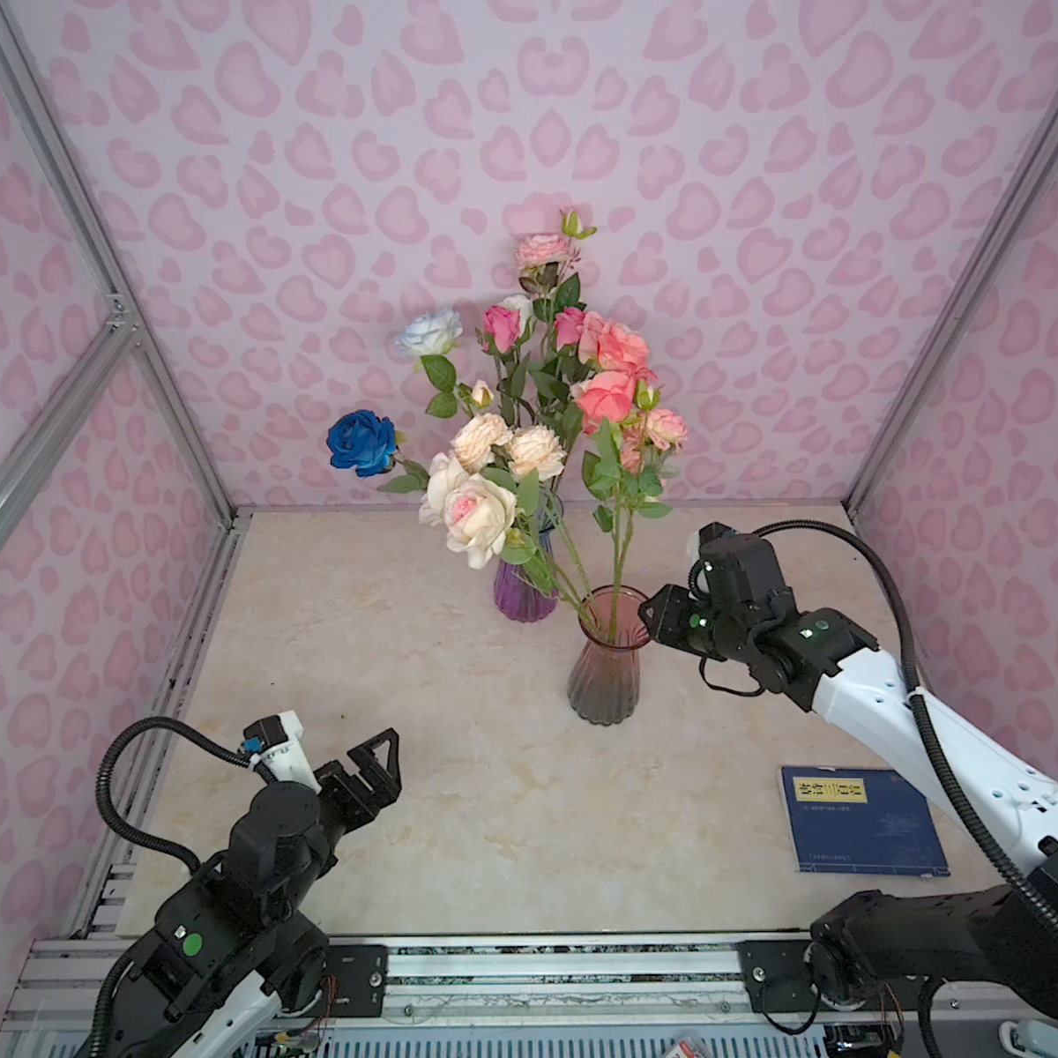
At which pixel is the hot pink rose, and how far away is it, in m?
(567, 324), 0.828 m
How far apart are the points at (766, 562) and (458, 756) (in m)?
0.52
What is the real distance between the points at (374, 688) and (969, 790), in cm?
75.6
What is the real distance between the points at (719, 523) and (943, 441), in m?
0.56
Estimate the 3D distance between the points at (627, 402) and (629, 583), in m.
0.23
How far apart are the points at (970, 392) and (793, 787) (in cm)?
63.4
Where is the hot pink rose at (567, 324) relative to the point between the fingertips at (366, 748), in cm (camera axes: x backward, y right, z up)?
-7.1, 23.7, 51.1
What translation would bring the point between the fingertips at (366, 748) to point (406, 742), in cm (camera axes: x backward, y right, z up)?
-19.1, 1.8, -4.6
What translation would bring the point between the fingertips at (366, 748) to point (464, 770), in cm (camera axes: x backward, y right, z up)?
-15.7, 10.2, -7.5
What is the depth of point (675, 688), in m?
0.99
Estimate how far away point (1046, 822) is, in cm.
42.6
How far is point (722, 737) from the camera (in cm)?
94.6
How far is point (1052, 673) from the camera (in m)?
0.84
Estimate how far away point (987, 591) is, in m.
0.95
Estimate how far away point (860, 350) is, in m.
1.03
